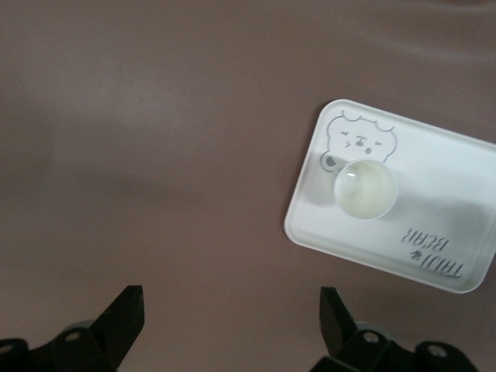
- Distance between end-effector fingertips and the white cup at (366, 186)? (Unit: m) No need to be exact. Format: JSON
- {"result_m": 0.34}
